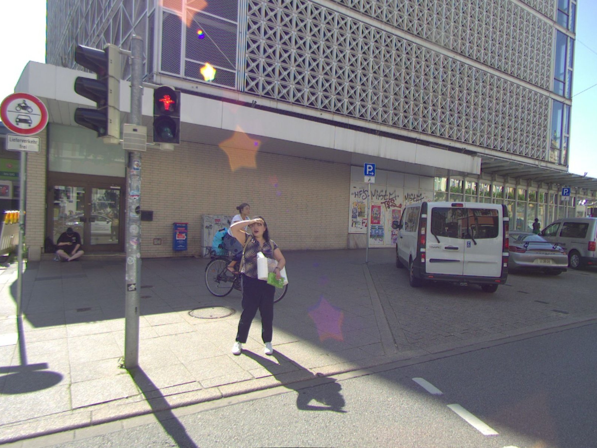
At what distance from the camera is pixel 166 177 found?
12.4 m

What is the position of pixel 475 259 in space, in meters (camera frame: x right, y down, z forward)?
(3.70, 0.72, 7.69)

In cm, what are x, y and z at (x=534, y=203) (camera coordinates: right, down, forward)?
(1583, -134, 2469)

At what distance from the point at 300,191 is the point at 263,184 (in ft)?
5.59

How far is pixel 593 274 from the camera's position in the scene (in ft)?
37.6

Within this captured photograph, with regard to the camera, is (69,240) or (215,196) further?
(215,196)

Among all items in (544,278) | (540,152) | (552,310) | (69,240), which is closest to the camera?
(552,310)

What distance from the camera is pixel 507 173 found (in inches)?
882

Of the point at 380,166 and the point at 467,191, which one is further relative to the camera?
the point at 467,191

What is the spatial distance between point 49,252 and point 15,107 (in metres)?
6.77

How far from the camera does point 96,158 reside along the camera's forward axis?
11.8 meters

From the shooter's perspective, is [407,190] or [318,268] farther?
[407,190]

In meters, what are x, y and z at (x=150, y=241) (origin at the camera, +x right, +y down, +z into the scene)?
(-4.95, 0.55, 12.26)

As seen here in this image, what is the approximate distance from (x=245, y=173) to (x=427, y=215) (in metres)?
7.86

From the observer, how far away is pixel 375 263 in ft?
38.9

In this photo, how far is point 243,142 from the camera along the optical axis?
44.5 ft

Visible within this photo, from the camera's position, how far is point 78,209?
1333 centimetres

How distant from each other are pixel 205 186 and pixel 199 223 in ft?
4.20

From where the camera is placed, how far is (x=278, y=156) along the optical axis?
14.6 meters

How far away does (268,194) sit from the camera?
47.4 feet

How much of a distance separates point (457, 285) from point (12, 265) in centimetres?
1123

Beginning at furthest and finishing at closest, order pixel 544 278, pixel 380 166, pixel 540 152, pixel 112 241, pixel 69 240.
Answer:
pixel 540 152, pixel 380 166, pixel 112 241, pixel 69 240, pixel 544 278

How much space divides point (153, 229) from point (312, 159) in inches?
273
